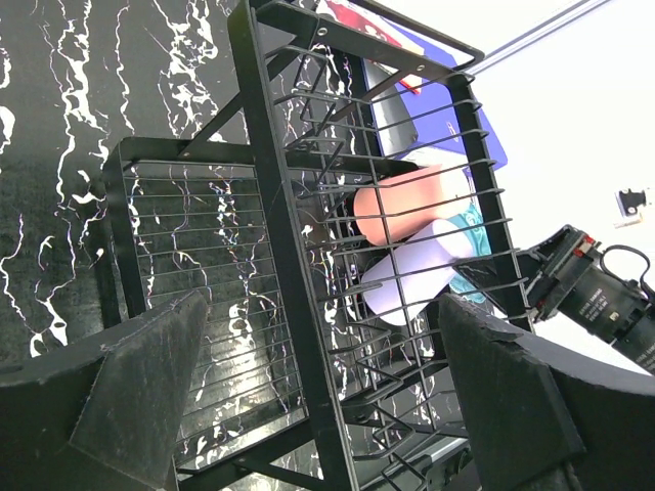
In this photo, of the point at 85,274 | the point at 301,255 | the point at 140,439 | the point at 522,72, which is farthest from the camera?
the point at 522,72

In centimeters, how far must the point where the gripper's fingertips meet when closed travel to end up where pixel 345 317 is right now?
37.2

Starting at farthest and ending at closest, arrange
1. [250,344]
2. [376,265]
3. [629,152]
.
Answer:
[629,152], [376,265], [250,344]

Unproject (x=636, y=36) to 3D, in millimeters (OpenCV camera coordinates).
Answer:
(548, -381, 706)

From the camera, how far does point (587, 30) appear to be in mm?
758

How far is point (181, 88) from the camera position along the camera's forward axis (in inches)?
16.66

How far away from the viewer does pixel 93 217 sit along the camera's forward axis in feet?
1.117

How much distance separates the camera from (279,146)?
17.1 centimetres

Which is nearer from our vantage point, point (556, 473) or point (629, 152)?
point (556, 473)

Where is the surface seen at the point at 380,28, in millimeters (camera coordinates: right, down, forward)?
(85, -367, 656)

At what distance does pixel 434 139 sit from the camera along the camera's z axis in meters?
0.619

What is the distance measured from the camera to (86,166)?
0.344 m

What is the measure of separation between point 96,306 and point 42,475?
0.298m

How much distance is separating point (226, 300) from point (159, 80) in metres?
0.237

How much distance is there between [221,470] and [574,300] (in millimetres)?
354

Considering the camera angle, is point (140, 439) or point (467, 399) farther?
point (467, 399)

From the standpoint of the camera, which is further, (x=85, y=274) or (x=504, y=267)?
(x=85, y=274)

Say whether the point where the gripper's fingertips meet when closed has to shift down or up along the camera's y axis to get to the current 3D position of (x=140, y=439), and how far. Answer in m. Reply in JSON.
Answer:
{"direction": "down", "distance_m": 0.027}

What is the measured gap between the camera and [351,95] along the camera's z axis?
0.621m

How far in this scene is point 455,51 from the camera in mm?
878

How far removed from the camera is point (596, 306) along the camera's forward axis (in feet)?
1.202

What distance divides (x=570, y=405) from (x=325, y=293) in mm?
433

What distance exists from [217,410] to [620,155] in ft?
2.618

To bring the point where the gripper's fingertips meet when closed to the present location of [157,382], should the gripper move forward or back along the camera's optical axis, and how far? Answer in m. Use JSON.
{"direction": "back", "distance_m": 0.043}

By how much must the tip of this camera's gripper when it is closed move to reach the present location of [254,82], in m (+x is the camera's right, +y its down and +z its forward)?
(-0.031, -0.093, 0.025)

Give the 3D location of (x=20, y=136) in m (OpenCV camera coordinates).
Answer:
(-0.247, -0.090, 0.316)

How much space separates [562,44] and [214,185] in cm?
77.3
